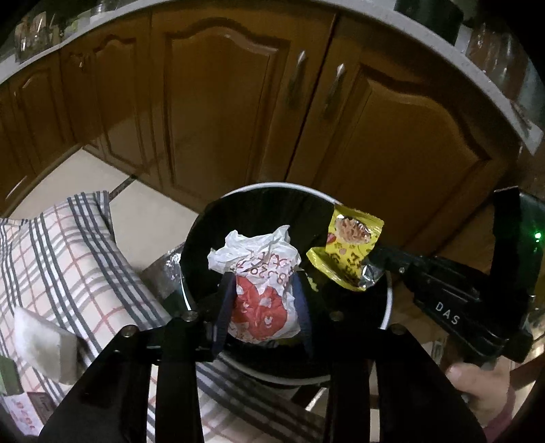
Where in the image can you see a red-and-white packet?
(20, 412)

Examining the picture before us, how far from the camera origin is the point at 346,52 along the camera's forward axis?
24.6 cm

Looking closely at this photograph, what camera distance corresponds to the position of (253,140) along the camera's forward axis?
1.508 ft

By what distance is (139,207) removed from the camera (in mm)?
800

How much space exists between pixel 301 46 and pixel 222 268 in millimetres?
377

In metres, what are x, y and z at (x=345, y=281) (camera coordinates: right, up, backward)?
(0.070, -0.048, -0.163)

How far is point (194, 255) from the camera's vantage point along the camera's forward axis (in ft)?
0.527

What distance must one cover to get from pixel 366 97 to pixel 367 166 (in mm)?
145

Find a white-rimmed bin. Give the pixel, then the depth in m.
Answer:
(273, 185), 0.231 m

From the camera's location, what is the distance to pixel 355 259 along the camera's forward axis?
159mm

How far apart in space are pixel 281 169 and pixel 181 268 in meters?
0.393

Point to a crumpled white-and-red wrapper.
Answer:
[262, 307]

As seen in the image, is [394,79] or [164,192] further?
[164,192]

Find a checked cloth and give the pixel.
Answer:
(68,255)

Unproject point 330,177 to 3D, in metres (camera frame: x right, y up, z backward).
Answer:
(0.153, 0.106, -0.447)

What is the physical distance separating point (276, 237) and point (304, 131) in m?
0.331

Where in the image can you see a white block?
[41, 341]

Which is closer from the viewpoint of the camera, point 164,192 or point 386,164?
point 386,164

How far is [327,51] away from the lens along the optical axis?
0.854 ft

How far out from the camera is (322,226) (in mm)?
258

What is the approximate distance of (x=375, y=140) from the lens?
341 millimetres
